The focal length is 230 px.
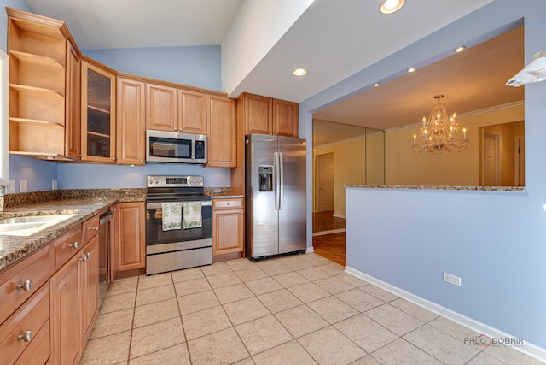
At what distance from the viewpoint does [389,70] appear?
2283 millimetres

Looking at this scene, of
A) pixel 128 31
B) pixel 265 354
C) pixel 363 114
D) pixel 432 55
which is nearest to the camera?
pixel 265 354

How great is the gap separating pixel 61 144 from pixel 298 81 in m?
2.51

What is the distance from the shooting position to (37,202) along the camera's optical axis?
226cm

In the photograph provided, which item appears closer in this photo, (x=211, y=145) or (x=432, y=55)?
(x=432, y=55)

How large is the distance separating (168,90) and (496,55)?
3.82 m

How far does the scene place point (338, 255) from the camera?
357cm

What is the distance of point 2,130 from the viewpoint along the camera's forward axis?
1702 mm

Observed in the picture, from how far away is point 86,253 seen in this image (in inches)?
59.2

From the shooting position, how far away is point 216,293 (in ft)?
7.61

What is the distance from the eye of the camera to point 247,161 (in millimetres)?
3303

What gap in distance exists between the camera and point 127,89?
283cm

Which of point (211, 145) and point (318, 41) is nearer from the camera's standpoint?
point (318, 41)

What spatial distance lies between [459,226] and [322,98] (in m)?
2.17

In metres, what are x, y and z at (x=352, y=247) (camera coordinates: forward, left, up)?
(2.78, -0.96, -0.78)

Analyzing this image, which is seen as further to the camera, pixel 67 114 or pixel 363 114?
pixel 363 114

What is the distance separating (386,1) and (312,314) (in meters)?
2.42

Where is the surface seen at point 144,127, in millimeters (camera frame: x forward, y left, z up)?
(2924, 1631, 693)

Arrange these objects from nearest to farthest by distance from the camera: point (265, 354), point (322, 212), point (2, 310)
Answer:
point (2, 310), point (265, 354), point (322, 212)

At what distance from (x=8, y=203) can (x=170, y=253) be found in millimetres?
1497

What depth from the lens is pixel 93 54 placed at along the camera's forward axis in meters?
3.05

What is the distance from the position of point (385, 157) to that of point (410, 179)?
0.89m

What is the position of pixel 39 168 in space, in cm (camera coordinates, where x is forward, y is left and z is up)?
(235, 238, 14)
